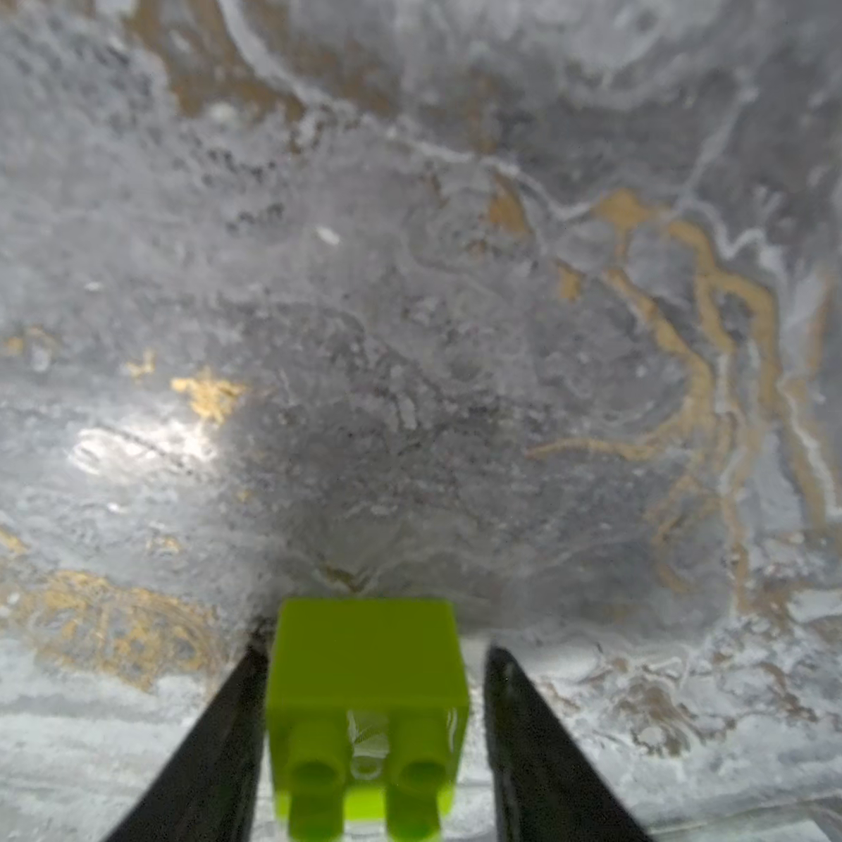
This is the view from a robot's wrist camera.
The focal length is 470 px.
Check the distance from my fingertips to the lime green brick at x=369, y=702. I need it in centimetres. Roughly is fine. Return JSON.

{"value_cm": 3}

